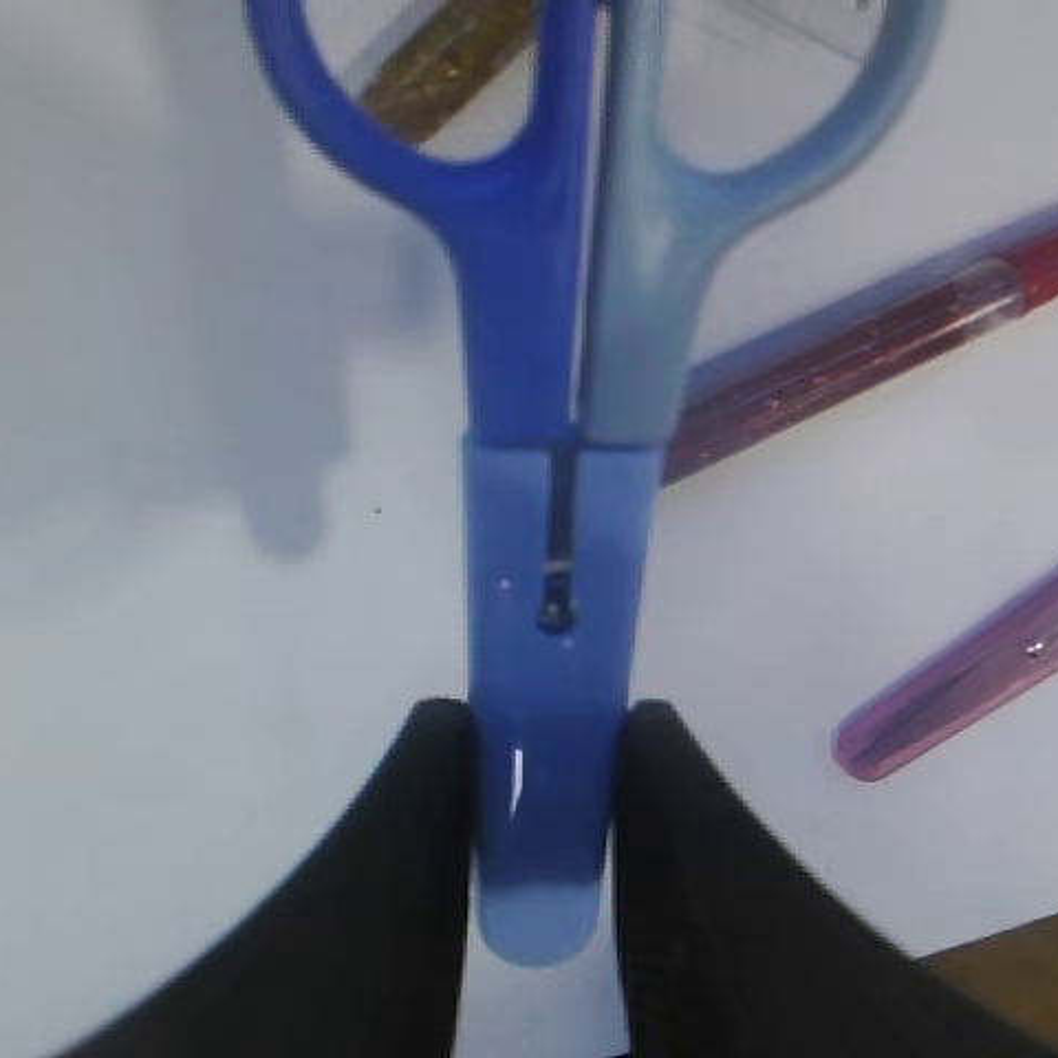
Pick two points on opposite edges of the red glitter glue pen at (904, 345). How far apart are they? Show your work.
True size: about 1.3 cm
Endpoints: (887, 310), (915, 367)
Size in pixels = sqrt((915 - 887)^2 + (367 - 310)^2) = 64 px
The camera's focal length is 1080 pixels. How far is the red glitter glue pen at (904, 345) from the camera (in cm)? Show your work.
Distance from the camera = focal length * true size / size in pixels = 1080 * 1.3 / 64 = 21.9 cm
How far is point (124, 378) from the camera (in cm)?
18.6
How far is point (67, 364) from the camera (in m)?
0.183
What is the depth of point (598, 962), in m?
0.239
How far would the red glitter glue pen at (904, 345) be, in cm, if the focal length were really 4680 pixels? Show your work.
Distance from the camera = focal length * true size / size in pixels = 4680 * 1.3 / 64 = 95.1 cm
